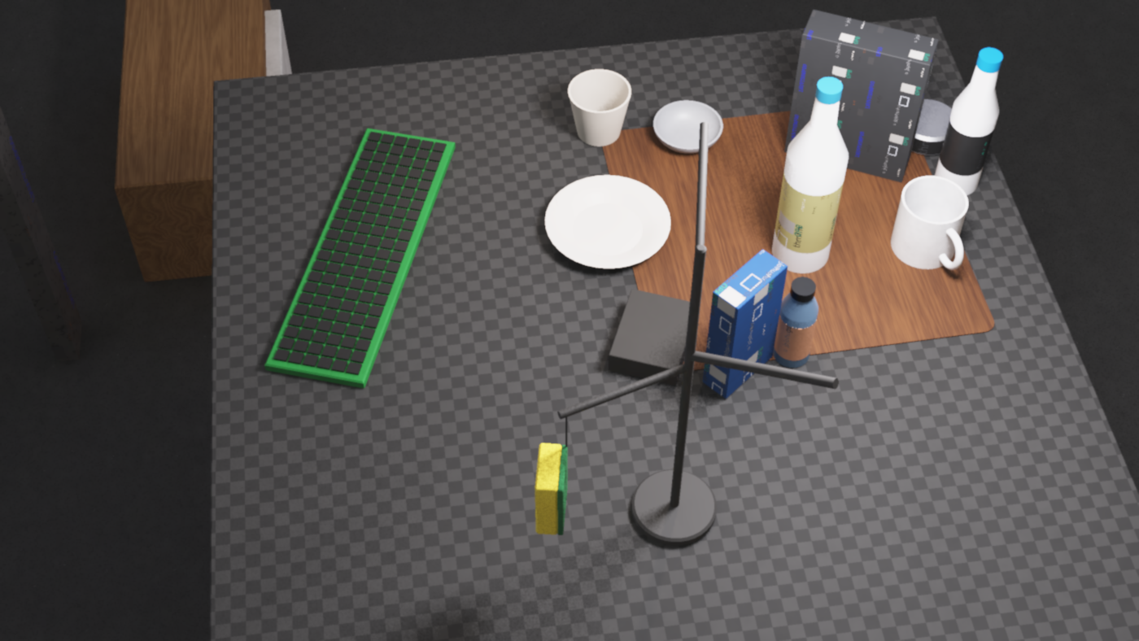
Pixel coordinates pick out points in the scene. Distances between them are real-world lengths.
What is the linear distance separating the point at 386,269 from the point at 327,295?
3.35 inches

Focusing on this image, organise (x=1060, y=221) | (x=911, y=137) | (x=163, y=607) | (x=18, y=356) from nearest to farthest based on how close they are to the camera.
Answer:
(x=911, y=137)
(x=163, y=607)
(x=18, y=356)
(x=1060, y=221)

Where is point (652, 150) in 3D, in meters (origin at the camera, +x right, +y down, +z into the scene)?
(0.117, -0.240, 2.239)

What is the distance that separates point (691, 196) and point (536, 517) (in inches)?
26.54

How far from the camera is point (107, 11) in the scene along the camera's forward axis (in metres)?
3.78

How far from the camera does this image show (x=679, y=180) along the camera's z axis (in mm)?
2202

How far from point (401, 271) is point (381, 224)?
0.09m

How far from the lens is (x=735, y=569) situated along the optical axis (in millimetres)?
1820

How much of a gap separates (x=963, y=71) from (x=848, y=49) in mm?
1706

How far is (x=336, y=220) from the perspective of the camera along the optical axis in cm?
213.4

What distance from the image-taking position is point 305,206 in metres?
2.17

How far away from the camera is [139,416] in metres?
3.04

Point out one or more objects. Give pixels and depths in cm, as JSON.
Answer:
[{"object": "cup", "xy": [599, 105], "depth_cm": 226.6}, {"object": "sponge", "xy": [551, 489], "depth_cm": 162.1}]

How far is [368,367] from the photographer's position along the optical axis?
78.11 inches

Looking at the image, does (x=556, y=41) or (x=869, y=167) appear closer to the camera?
(x=869, y=167)

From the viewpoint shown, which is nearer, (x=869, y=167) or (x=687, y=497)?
(x=687, y=497)

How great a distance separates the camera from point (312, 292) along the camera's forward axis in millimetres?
2055

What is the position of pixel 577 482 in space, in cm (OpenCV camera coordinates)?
(0.9, 19.4, 189.3)
